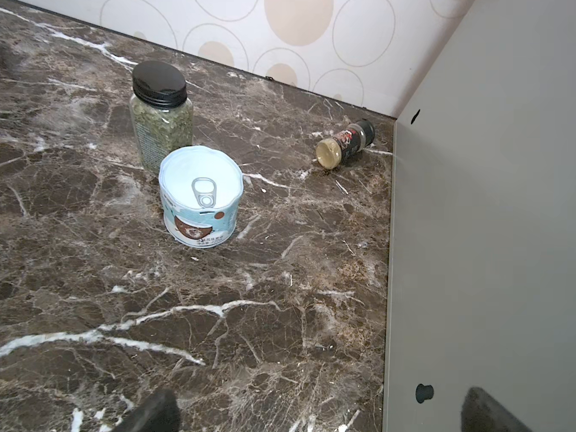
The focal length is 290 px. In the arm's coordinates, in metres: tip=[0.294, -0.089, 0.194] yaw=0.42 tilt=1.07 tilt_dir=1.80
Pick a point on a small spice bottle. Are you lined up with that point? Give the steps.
Small spice bottle: pixel (161, 108)
Going straight down, the gripper lands at: (238, 430)
Gap right in the image ≈ -0.112 m
Gap up in the image ≈ 0.224 m
Image right, in the arm's axes = (cos(yaw), sin(yaw)) = (cos(0.42), sin(0.42)) = (0.913, 0.408)
Image up, in the arm's axes = (-sin(yaw), cos(yaw)) = (-0.408, 0.913)
Move = gap right × image right + gap up × image up = -0.112 × (0.913, 0.408) + 0.224 × (-0.408, 0.913) = (-0.194, 0.159) m
Target = tip + move = (0.294, -0.089) + (-0.194, 0.159) = (0.100, 0.070) m
Distance to move = √((-0.194)² + 0.159²) = 0.251 m
Lined up (within 0.02 m)? 0.251 ≥ 0.02, so no
